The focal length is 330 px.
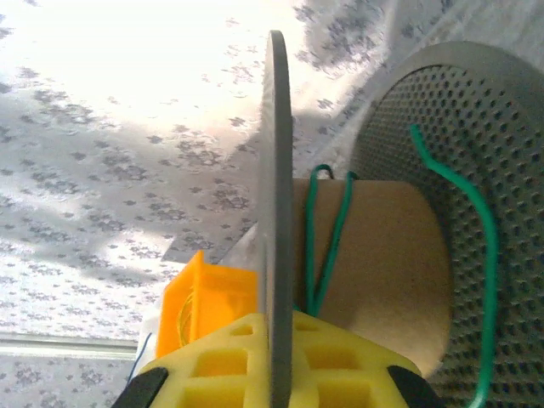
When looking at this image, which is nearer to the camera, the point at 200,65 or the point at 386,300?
the point at 386,300

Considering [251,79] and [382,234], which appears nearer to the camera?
[382,234]

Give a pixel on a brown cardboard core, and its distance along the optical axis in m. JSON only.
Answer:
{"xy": [382, 264], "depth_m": 0.172}

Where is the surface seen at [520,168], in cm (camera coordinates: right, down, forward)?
(11.5, -1.7, 15.3)

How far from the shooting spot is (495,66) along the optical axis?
17.6 cm

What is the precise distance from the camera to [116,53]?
0.869 feet

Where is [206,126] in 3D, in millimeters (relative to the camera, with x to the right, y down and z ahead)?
(-67, -78, 330)

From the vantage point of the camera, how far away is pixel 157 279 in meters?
0.587

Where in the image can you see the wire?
(492, 256)

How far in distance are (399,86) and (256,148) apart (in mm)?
159

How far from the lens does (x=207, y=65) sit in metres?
0.280

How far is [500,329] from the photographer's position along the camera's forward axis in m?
0.149

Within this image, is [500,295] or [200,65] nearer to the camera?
[500,295]

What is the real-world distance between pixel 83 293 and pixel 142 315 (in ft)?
0.485

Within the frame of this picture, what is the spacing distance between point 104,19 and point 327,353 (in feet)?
0.914

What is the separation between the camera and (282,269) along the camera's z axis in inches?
2.37

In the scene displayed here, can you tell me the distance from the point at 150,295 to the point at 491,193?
0.612 metres

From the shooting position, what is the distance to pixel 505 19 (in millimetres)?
192

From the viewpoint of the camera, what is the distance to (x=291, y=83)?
0.299m
